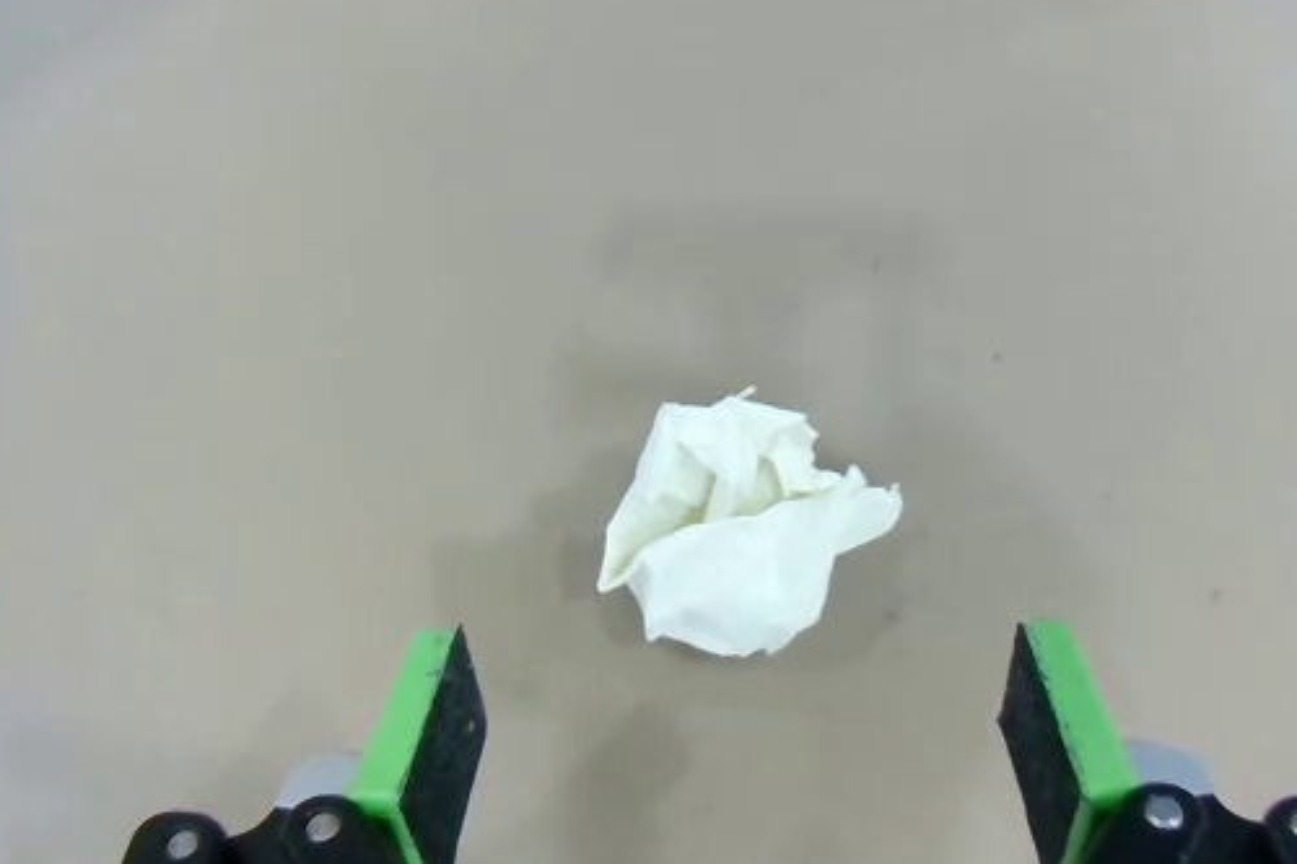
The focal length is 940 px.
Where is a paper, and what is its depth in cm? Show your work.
Position in the image: (732, 528)
Edges: (647, 637), (809, 425)
Size in the image = √((809 − 647)² + (637 − 425)²) = 267 px
Actual size ≈ 6.2 cm
Depth = focal length × actual size / size in the image = 940 × 6.2 / 267 = 21.8 cm
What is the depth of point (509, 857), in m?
0.225
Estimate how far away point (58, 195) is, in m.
0.225
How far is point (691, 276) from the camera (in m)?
0.227
